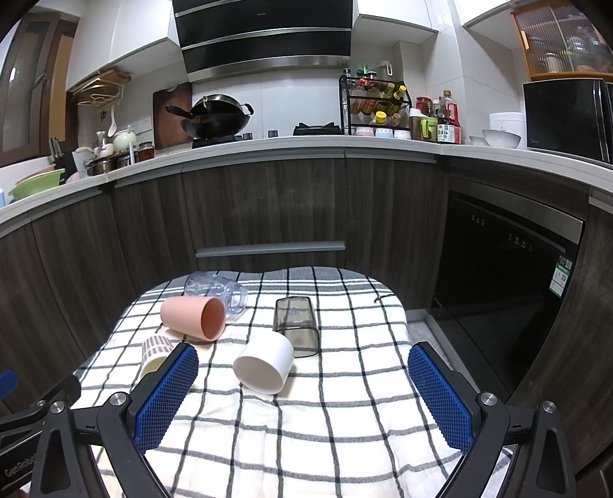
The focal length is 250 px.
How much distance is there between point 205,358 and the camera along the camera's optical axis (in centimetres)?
34.2

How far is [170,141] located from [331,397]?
153.3 centimetres

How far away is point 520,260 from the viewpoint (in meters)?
0.483

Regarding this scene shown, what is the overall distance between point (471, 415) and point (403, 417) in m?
0.241

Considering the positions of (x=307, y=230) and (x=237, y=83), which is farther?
(x=237, y=83)

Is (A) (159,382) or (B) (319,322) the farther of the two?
(B) (319,322)

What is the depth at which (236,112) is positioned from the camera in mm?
951

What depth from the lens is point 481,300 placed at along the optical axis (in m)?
0.661

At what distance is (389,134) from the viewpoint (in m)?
1.052

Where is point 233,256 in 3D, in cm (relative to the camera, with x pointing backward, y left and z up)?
(-95.1, 27.9, -2.8)

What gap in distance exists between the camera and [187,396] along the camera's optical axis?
26.9 cm

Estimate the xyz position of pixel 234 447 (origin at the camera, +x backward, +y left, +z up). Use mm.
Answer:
(-206, 79, -213)

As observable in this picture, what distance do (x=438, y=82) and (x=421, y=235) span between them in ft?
2.723

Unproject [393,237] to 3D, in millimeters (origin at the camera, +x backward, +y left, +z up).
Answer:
(-941, -335, 50)

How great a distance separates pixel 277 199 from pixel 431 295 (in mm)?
767

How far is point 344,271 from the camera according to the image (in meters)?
0.608

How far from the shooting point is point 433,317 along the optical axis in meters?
1.001

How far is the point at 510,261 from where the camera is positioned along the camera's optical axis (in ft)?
1.721

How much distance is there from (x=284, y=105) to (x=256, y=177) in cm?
68.5

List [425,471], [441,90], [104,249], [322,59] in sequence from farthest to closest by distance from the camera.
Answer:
[322,59]
[441,90]
[104,249]
[425,471]

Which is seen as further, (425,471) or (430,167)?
(430,167)

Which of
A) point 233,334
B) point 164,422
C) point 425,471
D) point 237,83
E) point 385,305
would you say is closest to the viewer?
point 164,422

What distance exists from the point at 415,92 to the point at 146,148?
4.957 feet
